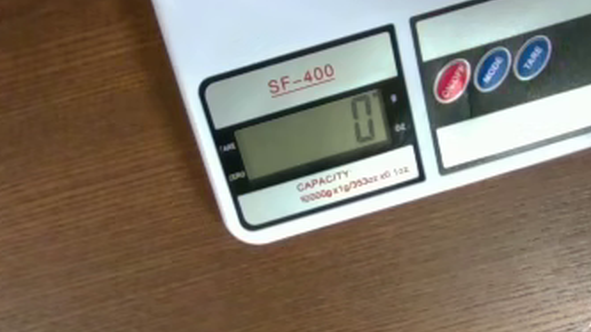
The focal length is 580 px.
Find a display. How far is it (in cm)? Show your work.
Pixel: (339, 126)
Edge pixels: (242, 156), (384, 115)
Apparent span = sqrt((384 - 242)**2 + (156 - 115)**2) = 148 px
True span ~ 5.1 cm
Distance = focal length * true span / apparent span = 580 * 5.1 / 148 = 20.0 cm
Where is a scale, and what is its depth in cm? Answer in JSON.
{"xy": [394, 25], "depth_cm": 19.1}
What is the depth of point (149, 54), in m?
0.210
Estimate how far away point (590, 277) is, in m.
0.236
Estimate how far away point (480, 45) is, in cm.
19.5
